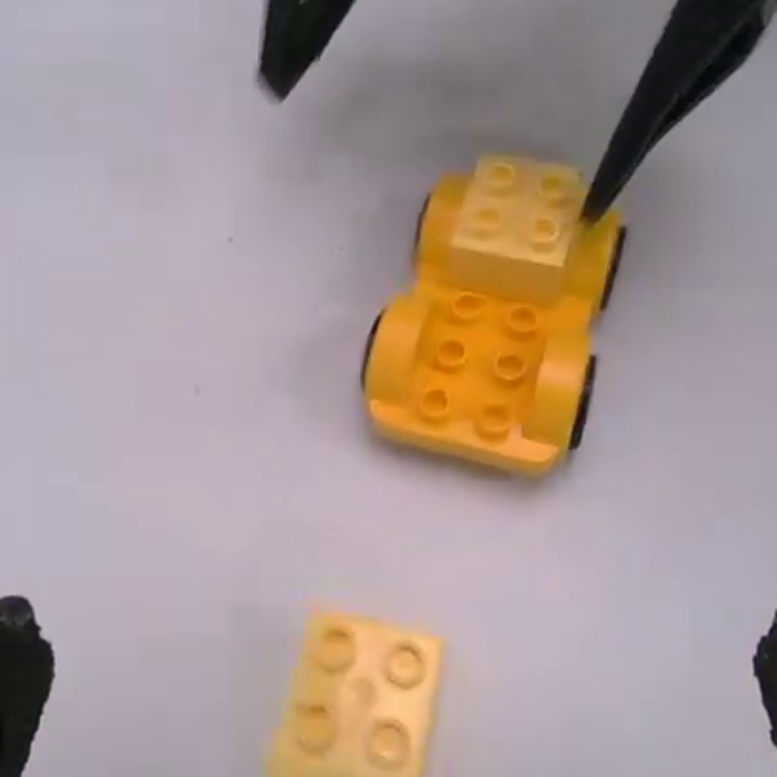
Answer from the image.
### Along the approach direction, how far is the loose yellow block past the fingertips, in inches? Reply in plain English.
The approach depth from the fingertips to the loose yellow block is about 1.5 in.

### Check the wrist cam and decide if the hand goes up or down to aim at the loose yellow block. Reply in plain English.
The gripper, to aim squarely at the loose yellow block, must move in the image down.

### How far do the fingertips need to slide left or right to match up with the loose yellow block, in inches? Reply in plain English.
In the left-right direction, the loose yellow block is displaced from the claw by 0.4 in left.

